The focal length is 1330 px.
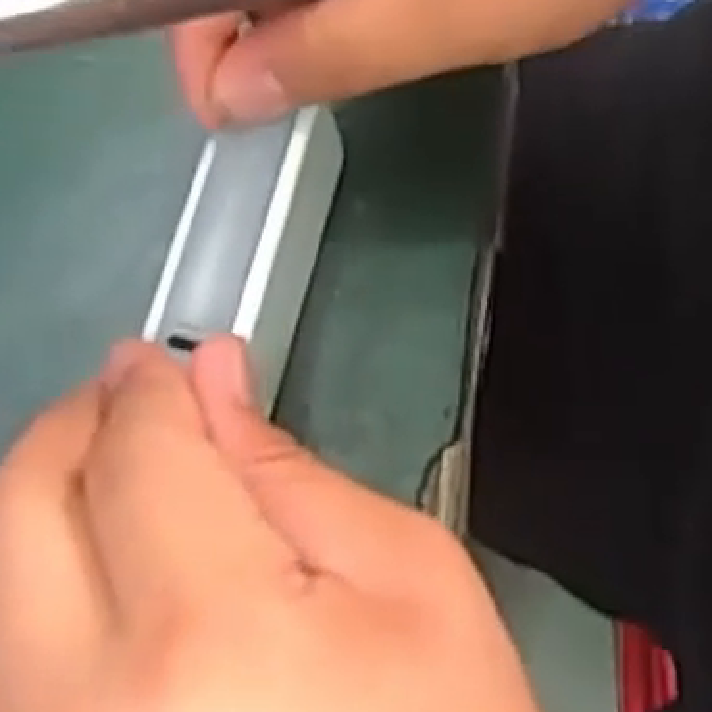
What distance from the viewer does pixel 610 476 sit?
0.531 meters

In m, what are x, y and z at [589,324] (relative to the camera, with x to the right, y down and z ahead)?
(0.090, -0.012, 0.511)

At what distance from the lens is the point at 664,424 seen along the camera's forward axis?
0.509 m

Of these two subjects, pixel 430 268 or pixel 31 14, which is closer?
pixel 31 14

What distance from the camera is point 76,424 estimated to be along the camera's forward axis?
26.5 cm

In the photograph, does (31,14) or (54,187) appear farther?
(54,187)

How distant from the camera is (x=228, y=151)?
11.82 inches

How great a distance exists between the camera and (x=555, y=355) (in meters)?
0.518

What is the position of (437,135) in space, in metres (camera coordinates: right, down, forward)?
(0.021, -0.056, 0.336)

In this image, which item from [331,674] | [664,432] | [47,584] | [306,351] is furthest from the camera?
[664,432]

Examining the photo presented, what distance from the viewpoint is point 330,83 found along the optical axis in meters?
0.283

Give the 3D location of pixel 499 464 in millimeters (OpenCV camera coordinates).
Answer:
(57, 42, 532)

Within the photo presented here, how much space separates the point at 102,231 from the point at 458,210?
91 millimetres

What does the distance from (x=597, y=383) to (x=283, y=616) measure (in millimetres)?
319

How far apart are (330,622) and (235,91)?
124mm

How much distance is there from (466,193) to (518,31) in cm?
6.8

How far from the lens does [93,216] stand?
0.342 metres

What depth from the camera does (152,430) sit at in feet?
0.810

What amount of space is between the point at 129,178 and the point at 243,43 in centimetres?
6.7

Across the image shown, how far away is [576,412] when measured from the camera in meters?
0.518

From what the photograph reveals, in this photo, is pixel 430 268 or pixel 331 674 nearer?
pixel 331 674

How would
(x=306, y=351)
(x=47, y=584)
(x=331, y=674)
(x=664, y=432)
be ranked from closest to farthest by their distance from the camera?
(x=331, y=674)
(x=47, y=584)
(x=306, y=351)
(x=664, y=432)

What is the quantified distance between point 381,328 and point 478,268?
0.029 meters
